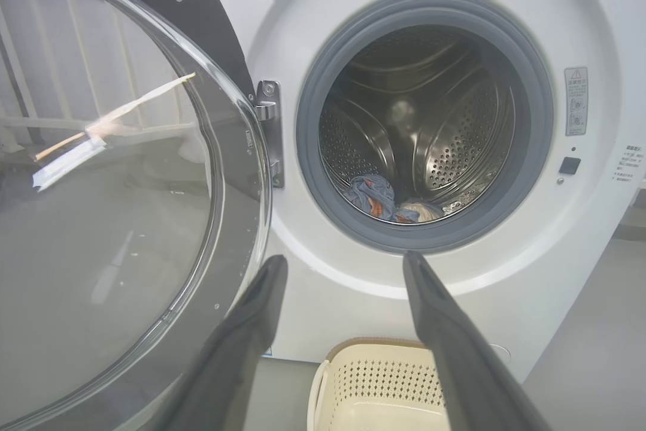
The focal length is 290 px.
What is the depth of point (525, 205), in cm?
42.5
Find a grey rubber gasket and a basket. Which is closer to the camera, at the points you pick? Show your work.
Grey rubber gasket: at (476, 18), depth ≈ 31.7 cm
Basket: at (375, 388), depth ≈ 55.7 cm
Depths: 31.7 < 55.7
Answer: grey rubber gasket
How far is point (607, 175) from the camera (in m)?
0.374
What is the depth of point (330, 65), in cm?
34.9
